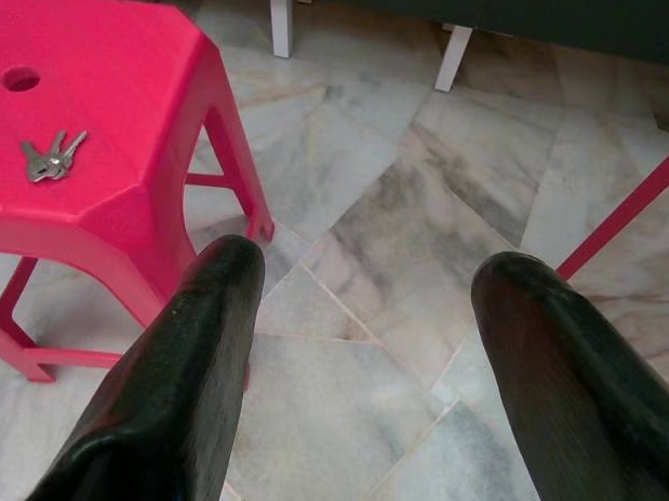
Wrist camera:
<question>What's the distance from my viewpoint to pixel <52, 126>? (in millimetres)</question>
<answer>335 millimetres.</answer>
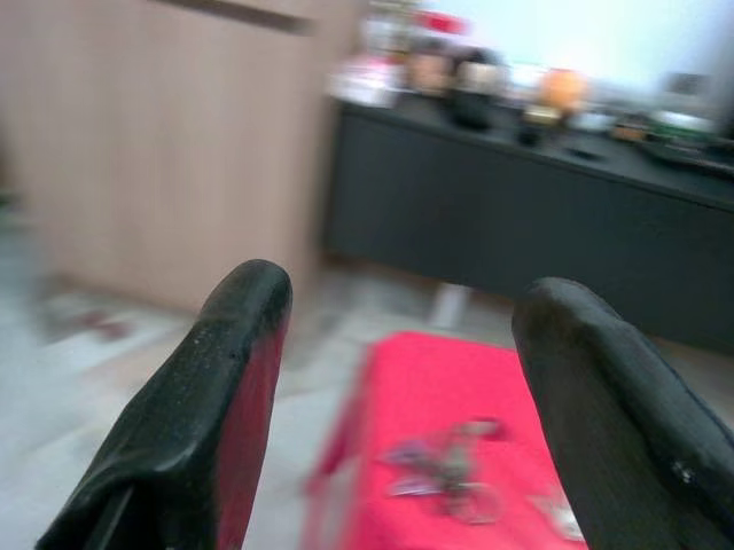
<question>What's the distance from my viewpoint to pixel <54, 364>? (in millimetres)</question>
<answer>931 millimetres.</answer>
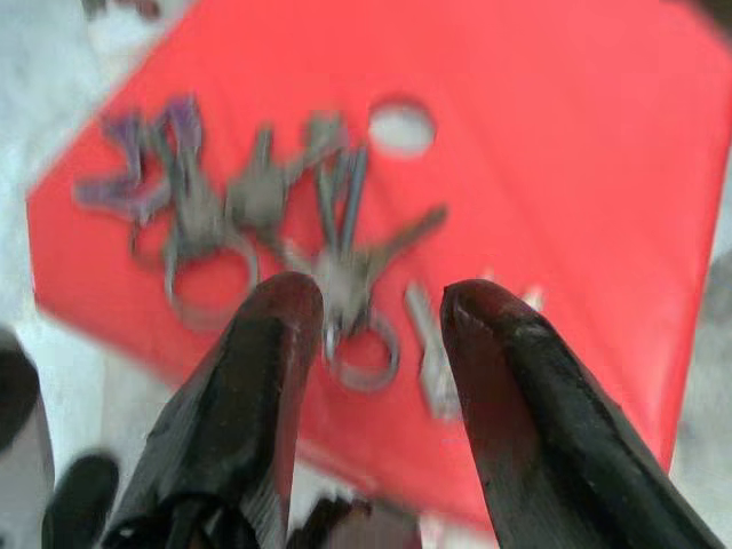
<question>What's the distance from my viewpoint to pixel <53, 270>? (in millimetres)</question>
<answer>173 millimetres.</answer>
